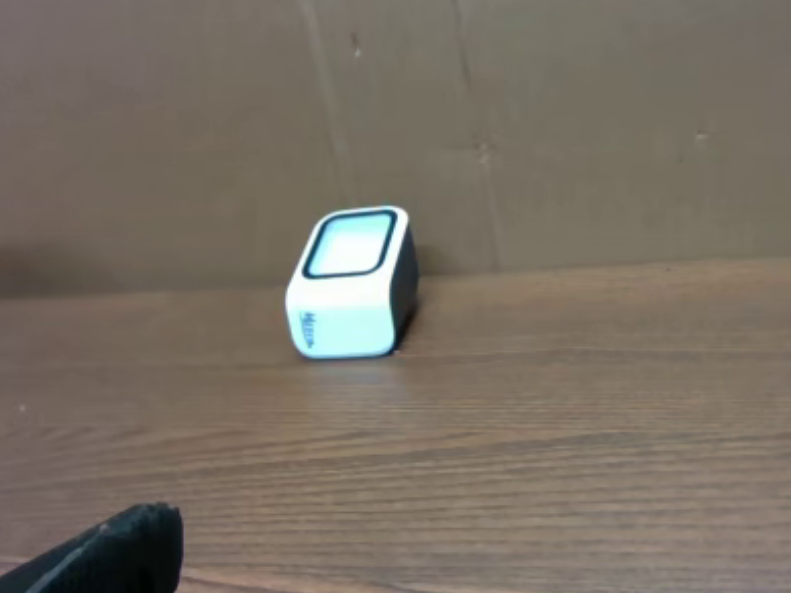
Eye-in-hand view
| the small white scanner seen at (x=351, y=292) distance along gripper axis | 0.398 metres |
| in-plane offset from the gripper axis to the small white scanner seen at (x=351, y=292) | left by 0.116 metres, down by 0.138 metres |
